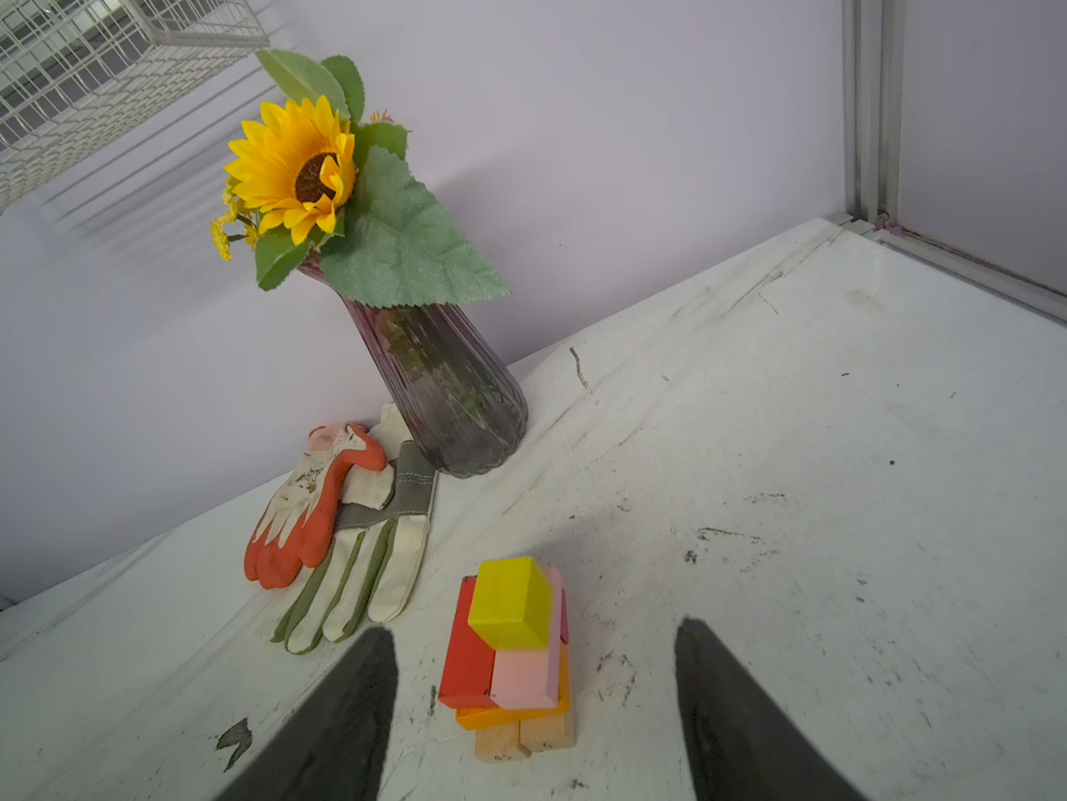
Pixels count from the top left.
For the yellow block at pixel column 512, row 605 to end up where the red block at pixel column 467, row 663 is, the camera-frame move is 0.023 metres left, 0.038 metres down and 0.022 metres forward.
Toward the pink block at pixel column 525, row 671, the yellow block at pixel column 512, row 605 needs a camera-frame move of 0.006 metres right, 0.033 metres down and 0.007 metres forward.
